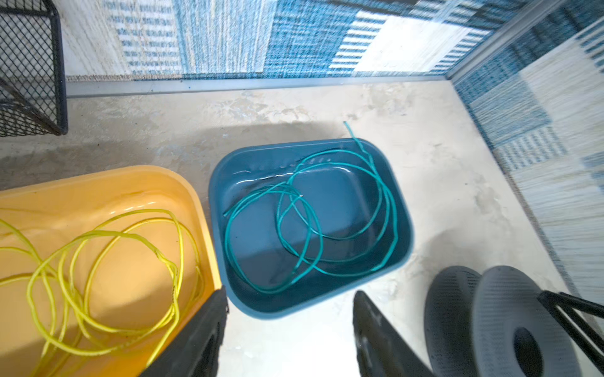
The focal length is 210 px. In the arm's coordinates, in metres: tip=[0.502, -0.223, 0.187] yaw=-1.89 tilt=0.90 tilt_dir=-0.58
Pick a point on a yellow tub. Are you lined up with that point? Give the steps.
Yellow tub: pixel (57, 210)
Spot straight below the gripper: (244, 287)
Error right in the image ≈ -0.179 m
Error up in the image ≈ 0.066 m
Image right, in the arm's axes = (cos(yaw), sin(yaw)) = (cos(-1.89), sin(-1.89)) = (-0.314, -0.949)
Image up, in the arm's axes = (-sin(yaw), cos(yaw)) = (0.949, -0.314)
Move = error right × image right + error up × image up = -0.179 × (-0.314, -0.949) + 0.066 × (0.949, -0.314) = (0.119, 0.149) m
Target = tip + move = (0.502, -0.223) + (0.119, 0.149) = (0.621, -0.074) m
Length of the move = √(0.119² + 0.149²) = 0.191 m
Lined up (within 0.02 m)? 0.191 ≥ 0.02, so no
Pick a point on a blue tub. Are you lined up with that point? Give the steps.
Blue tub: pixel (340, 191)
Spot straight below the gripper: (244, 287)
Error right in the image ≈ 0.143 m
Error up in the image ≈ 0.125 m
Image right, in the arm's axes = (cos(yaw), sin(yaw)) = (cos(-1.89), sin(-1.89)) = (-0.314, -0.949)
Image up, in the arm's axes = (-sin(yaw), cos(yaw)) = (0.949, -0.314)
Move = error right × image right + error up × image up = 0.143 × (-0.314, -0.949) + 0.125 × (0.949, -0.314) = (0.074, -0.175) m
Target = tip + move = (0.502, -0.223) + (0.074, -0.175) = (0.576, -0.398) m
Length of the move = √(0.074² + (-0.175)²) = 0.190 m
Lined up (within 0.02 m)? 0.190 ≥ 0.02, so no
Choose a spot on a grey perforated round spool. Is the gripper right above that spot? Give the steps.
Grey perforated round spool: pixel (508, 313)
Spot straight below the gripper: (244, 287)
Error right in the image ≈ 0.350 m
Error up in the image ≈ -0.036 m
Image right, in the arm's axes = (cos(yaw), sin(yaw)) = (cos(-1.89), sin(-1.89)) = (-0.314, -0.949)
Image up, in the arm's axes = (-sin(yaw), cos(yaw)) = (0.949, -0.314)
Move = error right × image right + error up × image up = 0.350 × (-0.314, -0.949) + (-0.036) × (0.949, -0.314) = (-0.144, -0.321) m
Target = tip + move = (0.502, -0.223) + (-0.144, -0.321) = (0.358, -0.544) m
Length of the move = √((-0.144)² + (-0.321)²) = 0.352 m
Lined up (within 0.02 m)? 0.352 ≥ 0.02, so no
